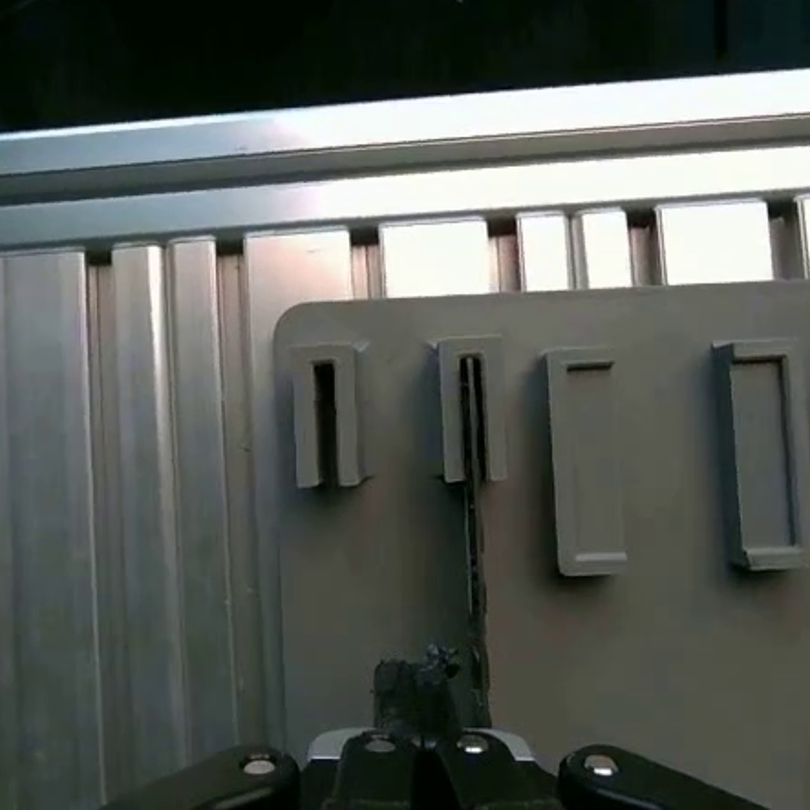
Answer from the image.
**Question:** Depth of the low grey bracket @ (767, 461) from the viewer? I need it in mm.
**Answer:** 184

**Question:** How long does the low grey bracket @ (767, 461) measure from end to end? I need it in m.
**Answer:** 0.058

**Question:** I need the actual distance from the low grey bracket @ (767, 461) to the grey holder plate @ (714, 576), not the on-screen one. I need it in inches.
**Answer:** 1.3

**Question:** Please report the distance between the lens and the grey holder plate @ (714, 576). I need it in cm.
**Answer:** 19.2

